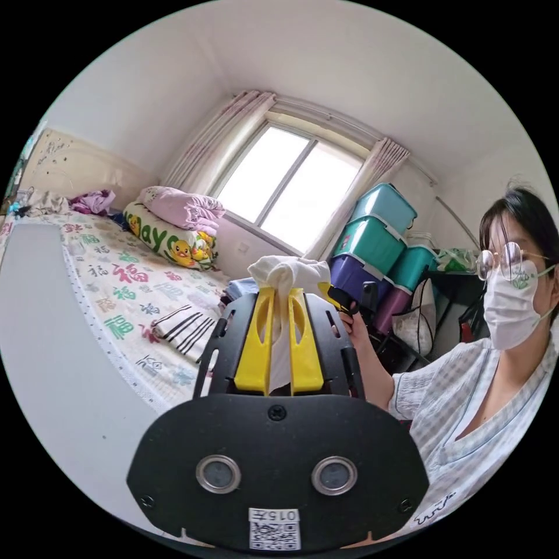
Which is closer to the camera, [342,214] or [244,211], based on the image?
[342,214]

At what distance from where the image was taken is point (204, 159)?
1428mm

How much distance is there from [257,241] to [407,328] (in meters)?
1.461

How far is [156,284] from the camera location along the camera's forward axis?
0.737 metres

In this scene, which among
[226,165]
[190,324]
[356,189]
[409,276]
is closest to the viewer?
[190,324]

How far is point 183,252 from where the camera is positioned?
42.54 inches

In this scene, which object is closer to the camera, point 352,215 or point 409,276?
point 409,276

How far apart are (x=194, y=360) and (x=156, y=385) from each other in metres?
0.177

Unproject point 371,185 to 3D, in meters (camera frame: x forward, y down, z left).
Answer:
(1.284, -0.982, -0.892)

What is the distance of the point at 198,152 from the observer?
1.396m

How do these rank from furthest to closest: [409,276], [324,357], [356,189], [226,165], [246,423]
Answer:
[226,165] → [356,189] → [409,276] → [324,357] → [246,423]

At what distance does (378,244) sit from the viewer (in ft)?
3.120

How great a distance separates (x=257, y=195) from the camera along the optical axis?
5.809ft

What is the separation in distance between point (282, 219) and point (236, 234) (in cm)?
54.8

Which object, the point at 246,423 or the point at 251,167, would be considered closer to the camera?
the point at 246,423

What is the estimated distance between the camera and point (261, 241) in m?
1.611

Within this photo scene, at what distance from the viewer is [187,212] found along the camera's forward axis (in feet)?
3.210

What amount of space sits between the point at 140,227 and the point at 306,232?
163.4cm

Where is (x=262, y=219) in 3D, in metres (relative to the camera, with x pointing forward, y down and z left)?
(1.778, -0.750, 0.209)

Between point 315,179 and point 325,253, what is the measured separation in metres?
0.982

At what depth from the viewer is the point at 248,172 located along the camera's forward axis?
5.718 feet

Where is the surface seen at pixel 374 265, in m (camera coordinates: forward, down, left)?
(0.980, -0.134, -0.623)

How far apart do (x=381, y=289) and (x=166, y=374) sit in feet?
3.877
